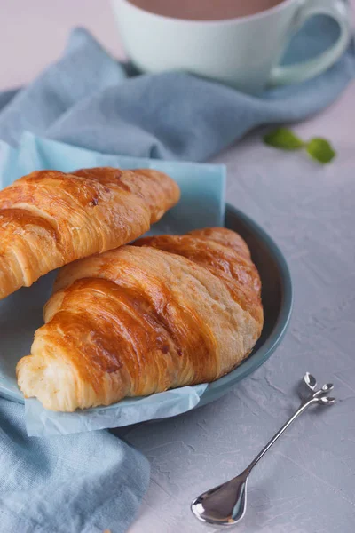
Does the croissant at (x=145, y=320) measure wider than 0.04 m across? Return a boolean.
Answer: true
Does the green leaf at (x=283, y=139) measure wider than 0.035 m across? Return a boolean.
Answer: false
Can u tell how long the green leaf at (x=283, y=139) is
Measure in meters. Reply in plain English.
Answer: It measures roughly 0.031 m.
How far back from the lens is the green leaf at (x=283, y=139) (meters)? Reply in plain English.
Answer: It's roughly 0.829 m from the lens.
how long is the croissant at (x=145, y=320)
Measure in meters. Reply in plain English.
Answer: around 0.133 m
